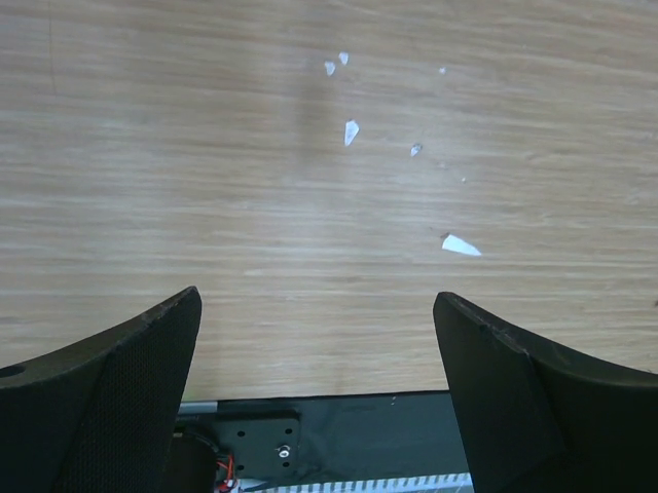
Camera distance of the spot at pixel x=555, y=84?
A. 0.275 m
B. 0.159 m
A. 0.275 m

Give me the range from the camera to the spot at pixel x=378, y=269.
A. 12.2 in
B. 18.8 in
A. 12.2 in

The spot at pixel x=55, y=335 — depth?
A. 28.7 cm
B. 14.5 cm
A. 28.7 cm

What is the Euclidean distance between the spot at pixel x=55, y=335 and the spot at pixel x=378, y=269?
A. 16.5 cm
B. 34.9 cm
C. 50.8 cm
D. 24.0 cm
D. 24.0 cm

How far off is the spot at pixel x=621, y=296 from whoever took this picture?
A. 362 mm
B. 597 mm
A. 362 mm

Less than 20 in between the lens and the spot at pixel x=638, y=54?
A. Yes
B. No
A. Yes

